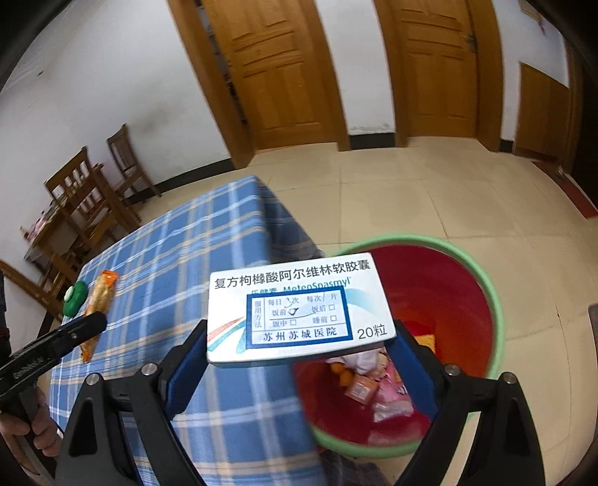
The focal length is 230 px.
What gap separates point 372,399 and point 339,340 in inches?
12.72

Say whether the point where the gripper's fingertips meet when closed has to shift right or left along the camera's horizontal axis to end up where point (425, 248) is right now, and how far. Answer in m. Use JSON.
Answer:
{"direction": "right", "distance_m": 0.146}

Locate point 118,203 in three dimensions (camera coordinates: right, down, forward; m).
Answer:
(-1.393, -0.436, 1.313)

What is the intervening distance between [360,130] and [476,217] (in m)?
1.026

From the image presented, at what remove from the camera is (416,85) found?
122.0cm

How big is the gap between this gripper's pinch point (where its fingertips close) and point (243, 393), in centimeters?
9.5

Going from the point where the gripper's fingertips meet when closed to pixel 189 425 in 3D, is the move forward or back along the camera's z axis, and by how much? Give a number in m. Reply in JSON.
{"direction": "forward", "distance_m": 0.020}

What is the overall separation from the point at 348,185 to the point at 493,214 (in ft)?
2.824

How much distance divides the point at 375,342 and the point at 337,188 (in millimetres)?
1293

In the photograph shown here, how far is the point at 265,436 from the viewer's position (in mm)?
136

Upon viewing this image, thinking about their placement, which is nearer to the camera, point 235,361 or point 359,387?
point 235,361

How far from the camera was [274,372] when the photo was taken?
0.172m

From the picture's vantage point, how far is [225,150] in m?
1.739

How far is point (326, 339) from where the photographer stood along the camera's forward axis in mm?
94

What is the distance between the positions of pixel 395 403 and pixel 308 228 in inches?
36.03

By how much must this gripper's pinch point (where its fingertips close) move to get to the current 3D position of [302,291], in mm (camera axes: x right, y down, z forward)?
(0, -21, -21)

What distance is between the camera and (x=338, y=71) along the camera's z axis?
112.2cm

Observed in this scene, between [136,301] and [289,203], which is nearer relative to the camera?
[136,301]

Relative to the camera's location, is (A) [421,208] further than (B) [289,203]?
No

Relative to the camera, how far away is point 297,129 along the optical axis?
1758 mm

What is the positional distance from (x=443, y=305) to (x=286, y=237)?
36.5 cm

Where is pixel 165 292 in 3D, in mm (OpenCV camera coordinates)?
(-180, 44, 269)

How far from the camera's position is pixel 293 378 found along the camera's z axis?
16.7 centimetres

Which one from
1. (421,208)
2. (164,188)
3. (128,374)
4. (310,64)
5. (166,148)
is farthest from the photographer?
(164,188)

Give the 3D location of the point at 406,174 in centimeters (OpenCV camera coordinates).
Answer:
(65.9, -52.9, 124.1)

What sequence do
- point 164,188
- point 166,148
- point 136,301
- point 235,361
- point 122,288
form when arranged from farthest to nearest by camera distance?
point 164,188
point 166,148
point 122,288
point 136,301
point 235,361

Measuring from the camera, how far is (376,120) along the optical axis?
1.369 m
